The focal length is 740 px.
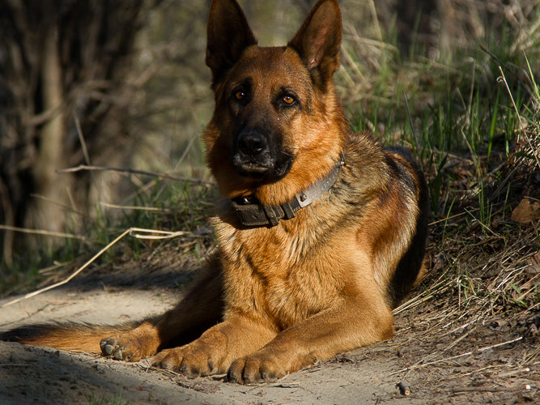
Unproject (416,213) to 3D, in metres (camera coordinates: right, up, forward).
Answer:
(0.97, -0.07, 4.97)

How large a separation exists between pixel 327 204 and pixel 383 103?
317 cm

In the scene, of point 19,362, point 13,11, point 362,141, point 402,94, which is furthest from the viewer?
point 13,11

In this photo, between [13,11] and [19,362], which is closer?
[19,362]

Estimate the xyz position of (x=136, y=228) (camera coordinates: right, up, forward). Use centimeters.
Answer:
(-119, -23, 656)

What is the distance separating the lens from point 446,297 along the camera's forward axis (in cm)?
476

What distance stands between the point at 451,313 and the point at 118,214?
4312mm

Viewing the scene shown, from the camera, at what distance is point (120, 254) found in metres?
7.13

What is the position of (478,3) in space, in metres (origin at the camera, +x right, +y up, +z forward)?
(2.71, 2.58, 9.80)

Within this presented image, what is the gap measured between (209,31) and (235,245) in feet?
4.56

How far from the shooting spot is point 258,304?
171 inches

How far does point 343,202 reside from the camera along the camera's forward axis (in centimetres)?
453

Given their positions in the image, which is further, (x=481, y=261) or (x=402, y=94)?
(x=402, y=94)

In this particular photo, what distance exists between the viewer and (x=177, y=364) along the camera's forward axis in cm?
380

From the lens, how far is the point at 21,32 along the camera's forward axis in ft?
31.5

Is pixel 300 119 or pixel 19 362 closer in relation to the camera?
pixel 19 362

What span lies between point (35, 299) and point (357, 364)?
3.38m

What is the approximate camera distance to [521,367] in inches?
146

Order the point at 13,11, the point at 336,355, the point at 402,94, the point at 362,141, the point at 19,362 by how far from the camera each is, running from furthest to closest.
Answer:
the point at 13,11, the point at 402,94, the point at 362,141, the point at 336,355, the point at 19,362

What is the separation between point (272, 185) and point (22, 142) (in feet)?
20.6

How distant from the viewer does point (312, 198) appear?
14.7 feet

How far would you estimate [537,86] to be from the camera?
19.7 ft

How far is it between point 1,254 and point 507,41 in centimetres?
756
